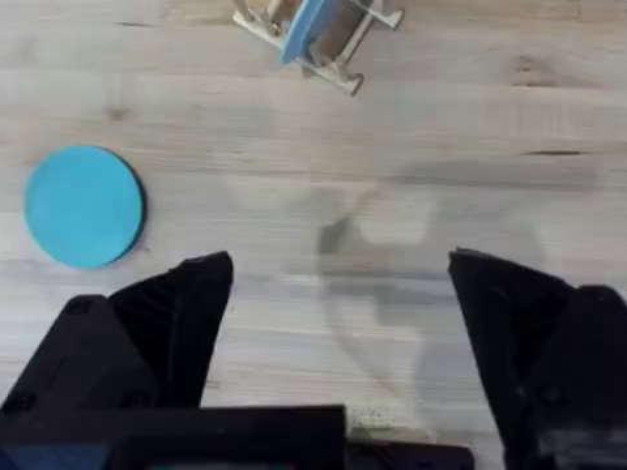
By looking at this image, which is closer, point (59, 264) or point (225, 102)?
point (225, 102)

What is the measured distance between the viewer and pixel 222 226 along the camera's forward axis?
0.455 metres

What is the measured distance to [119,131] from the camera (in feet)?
1.509

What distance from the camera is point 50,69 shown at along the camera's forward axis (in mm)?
463

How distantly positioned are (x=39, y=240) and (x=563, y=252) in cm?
48.9

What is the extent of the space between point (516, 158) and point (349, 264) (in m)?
0.178

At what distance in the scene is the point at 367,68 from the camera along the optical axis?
429mm

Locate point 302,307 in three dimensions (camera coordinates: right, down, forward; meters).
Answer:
(-0.010, 0.068, 0.451)

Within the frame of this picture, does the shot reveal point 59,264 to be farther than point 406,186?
Yes

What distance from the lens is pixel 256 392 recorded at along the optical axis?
1.516ft

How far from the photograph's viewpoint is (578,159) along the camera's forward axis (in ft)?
1.354

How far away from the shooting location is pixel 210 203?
0.454 m

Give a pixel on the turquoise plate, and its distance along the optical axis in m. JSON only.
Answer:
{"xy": [85, 206], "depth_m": 0.463}

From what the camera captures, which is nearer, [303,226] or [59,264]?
[303,226]

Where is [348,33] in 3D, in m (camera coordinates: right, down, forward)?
(0.031, -0.181, 0.425)

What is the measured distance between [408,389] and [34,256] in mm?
381

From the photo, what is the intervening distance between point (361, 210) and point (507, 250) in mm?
137

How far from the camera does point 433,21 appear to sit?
1.375 ft
